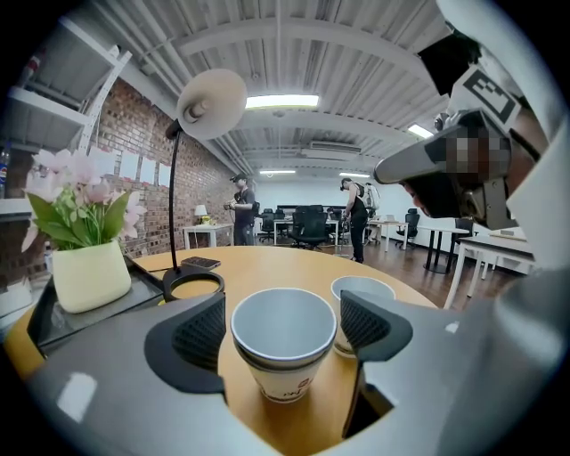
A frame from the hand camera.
As far as I can tell, the point at 267,257 is 1.8 ft from the camera.
As far as I can tell, the point at 207,238 is 8.3 ft from the camera.
As far as I can tell, the point at 206,188 is 8.1 ft from the camera.
